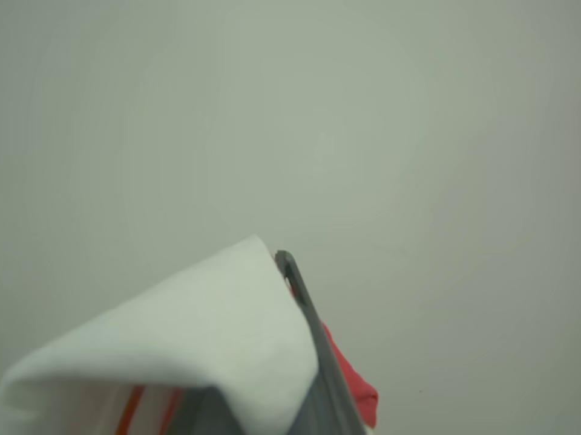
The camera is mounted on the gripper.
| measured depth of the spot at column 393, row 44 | 73.8 centimetres |
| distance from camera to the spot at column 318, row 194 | 67.0 centimetres |
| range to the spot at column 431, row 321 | 65.6 centimetres |
